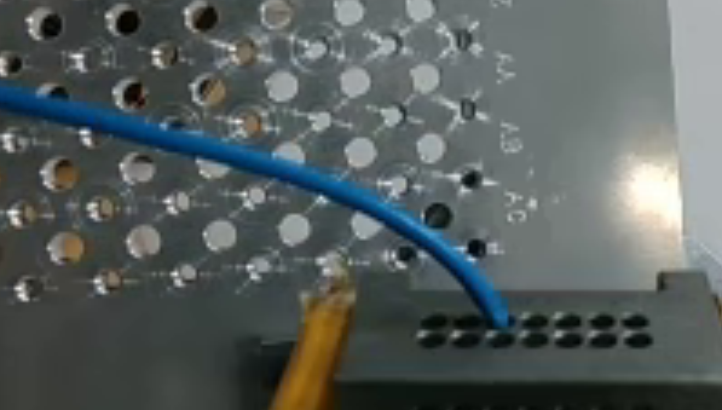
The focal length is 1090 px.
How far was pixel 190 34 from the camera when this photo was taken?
1.004 feet

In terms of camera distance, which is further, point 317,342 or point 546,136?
point 546,136

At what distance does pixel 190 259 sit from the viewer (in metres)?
0.31

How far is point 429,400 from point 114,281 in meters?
0.21

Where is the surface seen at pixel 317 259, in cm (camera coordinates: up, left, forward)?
(-1.5, 1.2, 30.9)

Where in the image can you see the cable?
(107, 121)

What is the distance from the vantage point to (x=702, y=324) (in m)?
0.11

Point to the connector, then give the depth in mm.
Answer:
(538, 361), 111 mm

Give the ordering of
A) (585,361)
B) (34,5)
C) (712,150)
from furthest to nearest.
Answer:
(712,150), (34,5), (585,361)

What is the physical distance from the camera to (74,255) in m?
0.31

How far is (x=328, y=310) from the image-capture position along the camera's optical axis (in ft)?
0.42

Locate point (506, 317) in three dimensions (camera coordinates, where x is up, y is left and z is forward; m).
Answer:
(-0.012, -0.016, 0.118)

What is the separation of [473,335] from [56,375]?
0.22 m

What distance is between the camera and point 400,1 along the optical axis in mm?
306

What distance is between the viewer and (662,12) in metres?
0.31

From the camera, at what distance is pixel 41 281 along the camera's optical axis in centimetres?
30.9

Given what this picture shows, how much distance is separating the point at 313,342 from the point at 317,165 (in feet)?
0.61

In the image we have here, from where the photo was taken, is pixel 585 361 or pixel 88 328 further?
pixel 88 328
